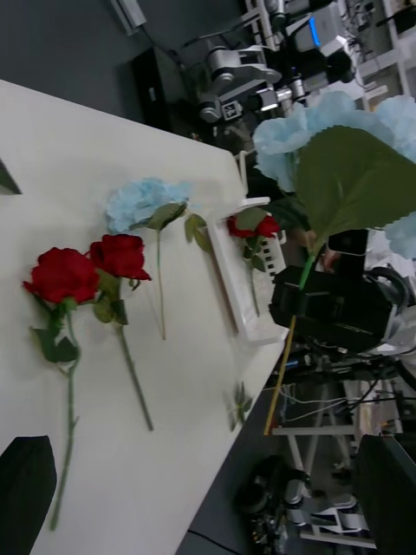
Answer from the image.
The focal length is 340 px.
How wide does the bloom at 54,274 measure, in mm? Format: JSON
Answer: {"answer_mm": 70}
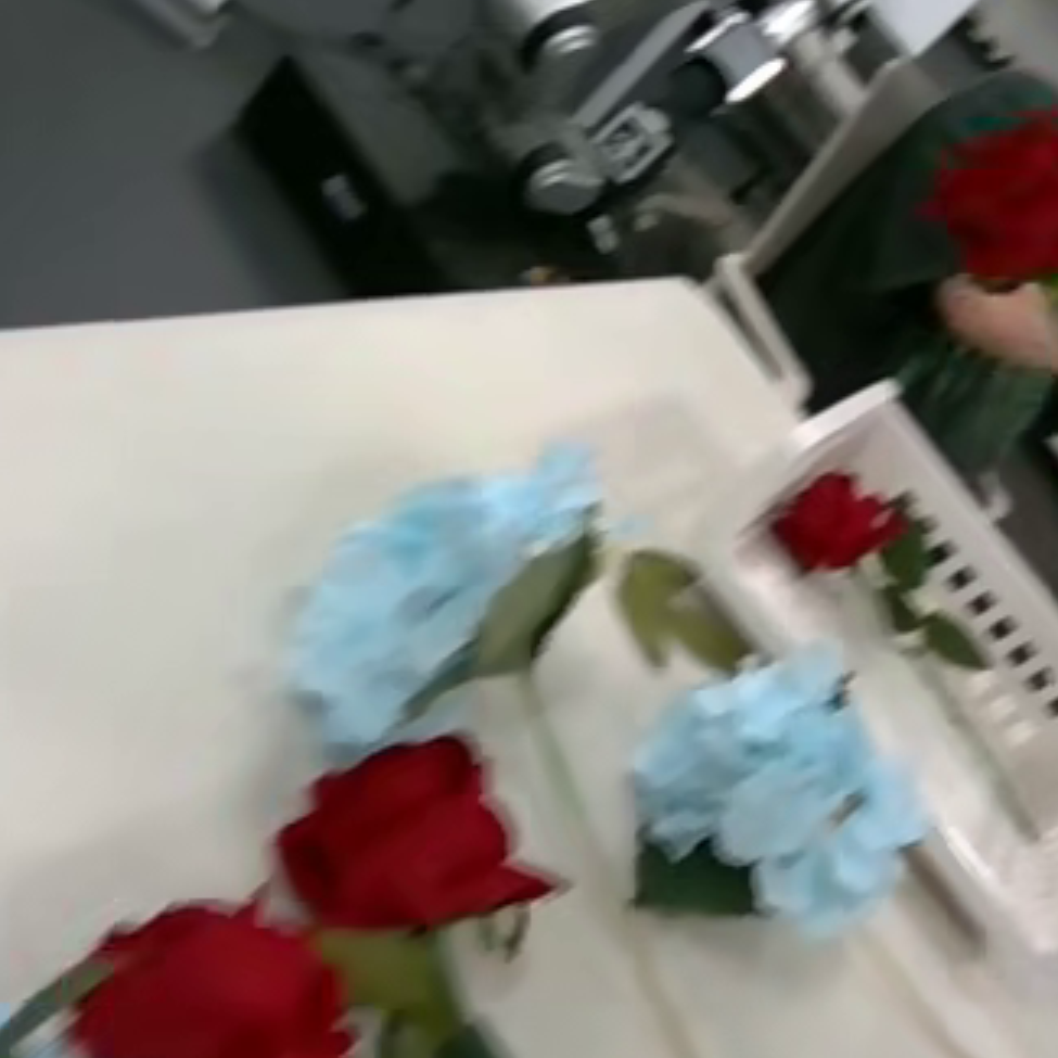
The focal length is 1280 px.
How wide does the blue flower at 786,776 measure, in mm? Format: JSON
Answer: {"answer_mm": 100}
